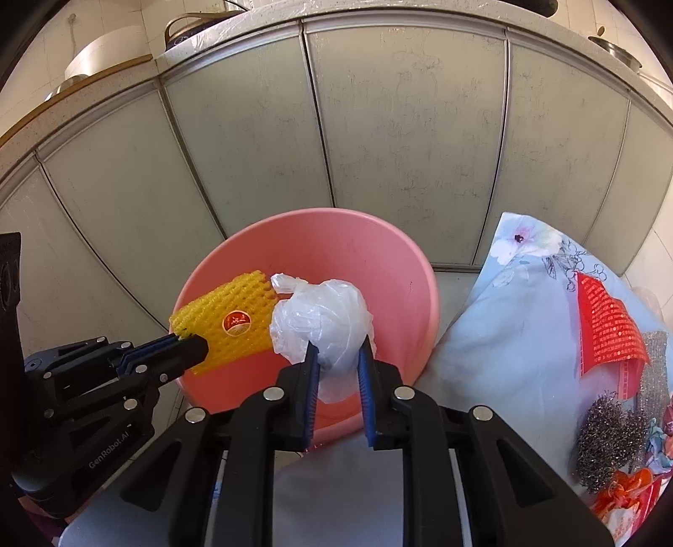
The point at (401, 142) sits 19.0 inches from the camera.
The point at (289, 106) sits 17.8 inches from the camera.
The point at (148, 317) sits 19.3 inches from the camera.
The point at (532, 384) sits 5.1 inches from the camera.
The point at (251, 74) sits 15.5 inches from the camera.
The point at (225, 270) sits 10.0 inches from the camera.
